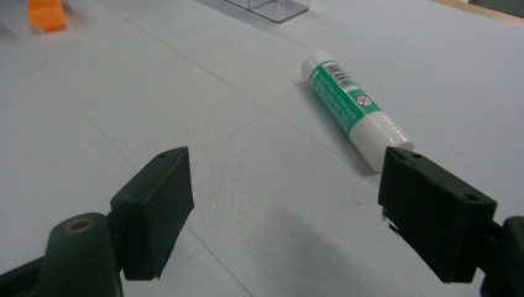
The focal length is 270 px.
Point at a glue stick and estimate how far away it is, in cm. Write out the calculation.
Pixel: (373, 133)
Edges: (337, 121), (368, 96)
Span in the image = sqrt((368 - 337)^2 + (121 - 96)^2) = 40 px
Actual span ≈ 2.3 cm
Depth = focal length * actual span / span in the image = 270 * 2.3 / 40 = 15.5 cm
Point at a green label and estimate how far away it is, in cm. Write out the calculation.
Pixel: (347, 103)
Edges: (326, 105), (354, 83)
Span in the image = sqrt((354 - 326)^2 + (105 - 83)^2) = 36 px
Actual span ≈ 2.2 cm
Depth = focal length * actual span / span in the image = 270 * 2.2 / 36 = 16.5 cm
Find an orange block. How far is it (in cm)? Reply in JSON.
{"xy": [46, 15], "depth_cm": 24.2}
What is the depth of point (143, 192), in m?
0.067
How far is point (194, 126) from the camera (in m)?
0.179
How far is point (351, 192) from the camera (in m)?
0.150
